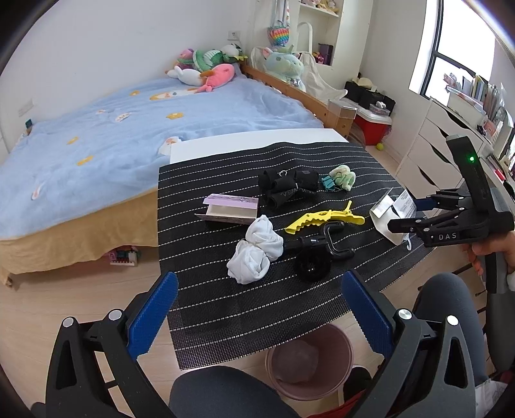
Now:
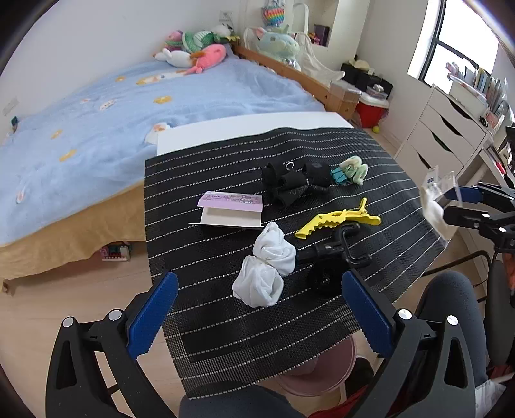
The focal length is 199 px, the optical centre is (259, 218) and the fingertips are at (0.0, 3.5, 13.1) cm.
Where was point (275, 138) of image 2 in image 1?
[273, 151]
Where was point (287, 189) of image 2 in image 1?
[279, 191]
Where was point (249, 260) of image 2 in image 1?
[242, 244]
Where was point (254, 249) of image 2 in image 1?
[246, 235]
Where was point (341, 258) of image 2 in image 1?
[325, 250]
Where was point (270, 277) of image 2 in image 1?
[258, 256]
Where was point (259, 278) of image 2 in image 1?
[248, 255]
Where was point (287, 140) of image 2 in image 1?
[284, 153]
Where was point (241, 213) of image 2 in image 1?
[240, 210]
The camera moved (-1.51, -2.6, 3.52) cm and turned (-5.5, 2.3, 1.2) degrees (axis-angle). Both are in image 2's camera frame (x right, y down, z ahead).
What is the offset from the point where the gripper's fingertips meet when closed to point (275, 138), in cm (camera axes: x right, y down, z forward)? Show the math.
Same point in image 1: (273, 151)
Lens distortion: small
Without the rotation = (273, 151) rotated by (5.5, -2.3, -1.2) degrees = (264, 129)
Parallax in x = 264 - 275 = -11 px
Pixels from centre = 264 - 259 = 5 px
Depth = (focal length * move right - pixels from centre * move ahead) / parallax = (199 * (-1.51) - 5 * 3.52) / (-11) = (-300.49 - 17.6) / (-11) = -318.09 / (-11) = 28.9 cm
Right of the camera ~ 2.4 cm
Down from the camera ~ -12.4 cm
Offset = (right, down, depth) - fingertips = (2.4, -12.4, 28.9) - (0.0, 3.5, 13.1) = (2.4, -15.9, 15.8) cm
If I closed now, would that point be between the fingertips? no
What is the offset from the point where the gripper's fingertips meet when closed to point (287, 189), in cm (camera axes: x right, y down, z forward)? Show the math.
Same point in image 1: (279, 191)
Lens distortion: small
Without the rotation = (279, 191) rotated by (5.5, -2.3, -1.2) degrees = (270, 171)
Parallax in y = 171 - 189 = -18 px
Pixels from centre = 171 - 218 = -47 px
Depth = (focal length * move down - pixels from centre * move ahead) / parallax = (199 * (-2.6) - (-47) * 3.52) / (-18) = (-517.4 - (-165.44)) / (-18) = -351.96 / (-18) = 19.6 cm
Right of the camera = (x - centre x) * depth / focal length = (287 - 259) * 19.6 / 199 = 2.8 cm
Down from the camera = (y - centre y) * depth / focal length = (189 - 218) * 19.6 / 199 = -2.9 cm
Offset = (right, down, depth) - fingertips = (2.8, -2.9, 19.6) - (0.0, 3.5, 13.1) = (2.8, -6.4, 6.5) cm
If I closed now, would that point be between the fingertips? no
